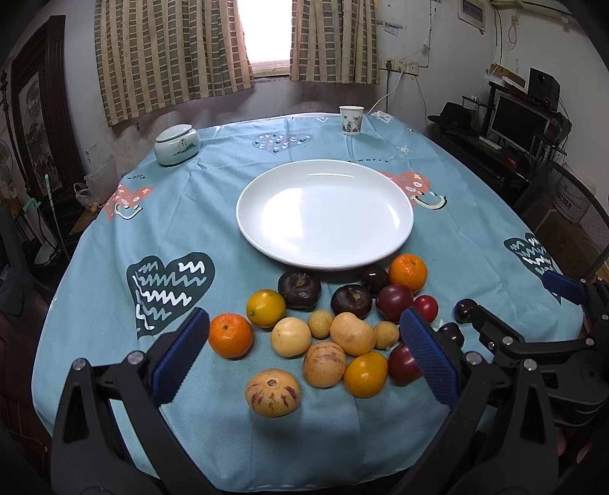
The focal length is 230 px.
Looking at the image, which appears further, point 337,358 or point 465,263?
point 465,263

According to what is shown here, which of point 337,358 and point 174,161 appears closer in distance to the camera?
point 337,358

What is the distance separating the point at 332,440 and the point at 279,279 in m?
0.17

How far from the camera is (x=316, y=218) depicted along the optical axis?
13.64 inches

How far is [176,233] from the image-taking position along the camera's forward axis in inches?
13.30

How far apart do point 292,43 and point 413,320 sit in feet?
3.96

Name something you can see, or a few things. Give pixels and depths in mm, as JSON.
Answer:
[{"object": "white plate", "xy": [267, 183], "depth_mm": 387}]

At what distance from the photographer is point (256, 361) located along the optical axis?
202 millimetres

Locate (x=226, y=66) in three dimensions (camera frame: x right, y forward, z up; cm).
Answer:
(-36.9, 83.9, 83.1)

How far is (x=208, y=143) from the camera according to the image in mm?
622

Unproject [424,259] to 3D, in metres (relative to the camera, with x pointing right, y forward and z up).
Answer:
(0.163, 0.289, -0.024)

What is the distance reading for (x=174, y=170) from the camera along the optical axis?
510mm

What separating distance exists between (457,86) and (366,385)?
1.72 metres

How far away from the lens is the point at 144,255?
0.30m

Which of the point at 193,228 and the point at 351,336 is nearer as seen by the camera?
the point at 351,336

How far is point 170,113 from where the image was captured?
1.01 m

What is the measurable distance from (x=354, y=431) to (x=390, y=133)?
716mm

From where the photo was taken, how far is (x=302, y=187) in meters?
0.40
